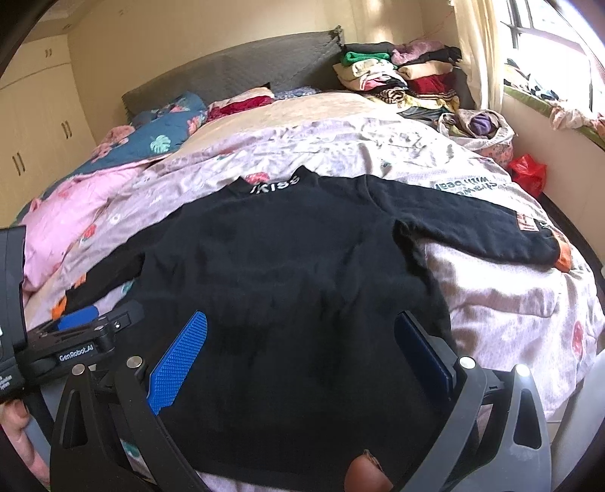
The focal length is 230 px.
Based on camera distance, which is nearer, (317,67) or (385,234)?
(385,234)

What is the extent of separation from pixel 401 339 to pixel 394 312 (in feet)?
0.348

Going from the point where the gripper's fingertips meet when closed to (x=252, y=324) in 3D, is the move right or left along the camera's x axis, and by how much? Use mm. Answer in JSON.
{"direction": "left", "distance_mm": 48}

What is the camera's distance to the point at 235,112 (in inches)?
57.49

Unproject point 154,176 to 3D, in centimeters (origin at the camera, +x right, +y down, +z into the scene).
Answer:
(-46.5, -22.7, 60.5)

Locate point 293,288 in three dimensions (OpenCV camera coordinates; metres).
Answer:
(-0.007, 0.042, 0.238)

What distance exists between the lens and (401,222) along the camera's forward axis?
265mm

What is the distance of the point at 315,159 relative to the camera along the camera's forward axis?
49.6 cm

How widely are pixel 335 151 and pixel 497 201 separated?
384 millimetres

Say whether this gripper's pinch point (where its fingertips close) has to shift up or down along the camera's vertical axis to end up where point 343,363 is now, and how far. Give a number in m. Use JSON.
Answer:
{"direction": "down", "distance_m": 0.058}

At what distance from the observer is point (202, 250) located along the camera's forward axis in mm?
318

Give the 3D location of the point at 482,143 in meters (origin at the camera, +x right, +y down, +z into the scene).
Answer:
(1.060, -0.612, 0.937)

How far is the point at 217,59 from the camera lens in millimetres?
1432

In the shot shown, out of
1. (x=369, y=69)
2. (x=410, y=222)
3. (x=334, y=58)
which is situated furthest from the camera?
(x=334, y=58)

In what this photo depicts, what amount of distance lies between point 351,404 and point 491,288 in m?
0.186

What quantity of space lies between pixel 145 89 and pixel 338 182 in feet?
7.668

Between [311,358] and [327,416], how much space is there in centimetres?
5.3

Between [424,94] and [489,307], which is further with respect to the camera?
[424,94]

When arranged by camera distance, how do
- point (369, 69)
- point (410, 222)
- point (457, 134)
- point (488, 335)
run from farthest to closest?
point (369, 69), point (457, 134), point (410, 222), point (488, 335)

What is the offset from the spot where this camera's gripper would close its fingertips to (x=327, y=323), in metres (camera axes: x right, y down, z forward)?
(0.023, 0.031, 0.071)

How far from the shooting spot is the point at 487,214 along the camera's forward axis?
0.271 meters

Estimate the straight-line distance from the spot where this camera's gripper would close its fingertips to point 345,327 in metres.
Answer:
0.079

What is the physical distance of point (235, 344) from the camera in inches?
7.96

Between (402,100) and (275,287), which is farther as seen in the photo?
(402,100)

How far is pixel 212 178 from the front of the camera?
0.510 metres

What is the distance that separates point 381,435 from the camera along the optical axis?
123 mm

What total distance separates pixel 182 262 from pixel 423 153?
534 millimetres
